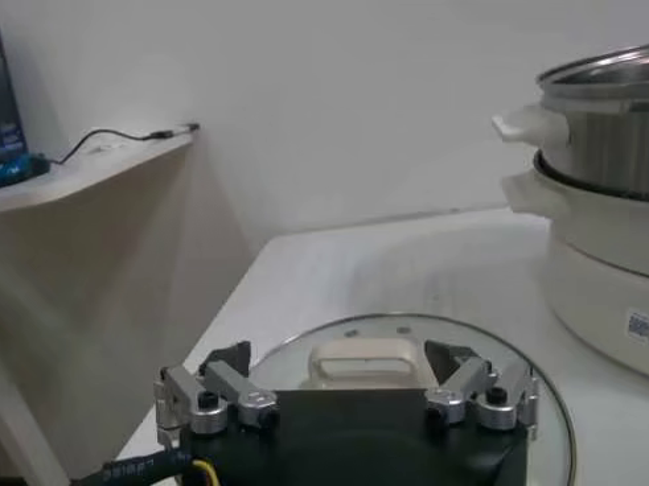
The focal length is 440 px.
How much distance lies between pixel [426, 66] and pixel [641, 395], point to point, in inches? Format: JSON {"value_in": 19.7}
depth from camera for pixel [225, 227]
(in inches) Format: JSON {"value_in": 31.5}
What is the depth value of pixel [641, 395], in inches? Format: JSON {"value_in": 12.3}
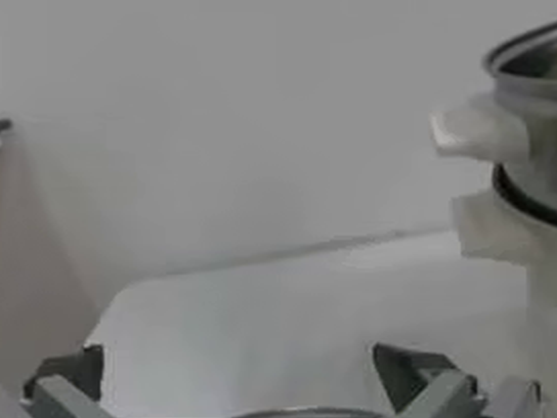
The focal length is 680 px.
How much distance lies between pixel [25, 371] and pixel [383, 89], point to point, in inches? Format: JSON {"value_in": 22.1}
depth from camera for pixel [541, 371]
(in inches) Format: JSON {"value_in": 16.6}
What is the depth value of pixel [324, 181], in inches? Format: JSON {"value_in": 29.1}
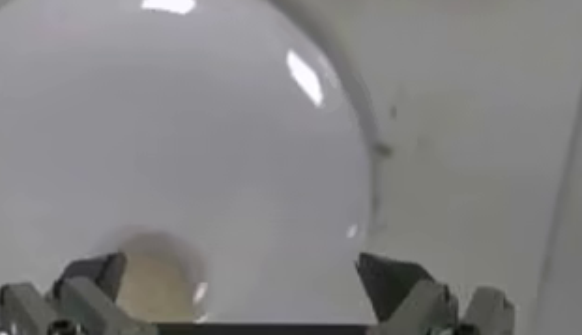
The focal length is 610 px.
How much distance lies between the bun at [156, 272] and the plate at [154, 109], point to point, in inches? Format: JSON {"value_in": 4.5}
depth from camera for the plate at [154, 109]
(in inches) Format: JSON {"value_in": 16.5}
What is the depth value of pixel [554, 270], in inches? Format: JSON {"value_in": 19.8}
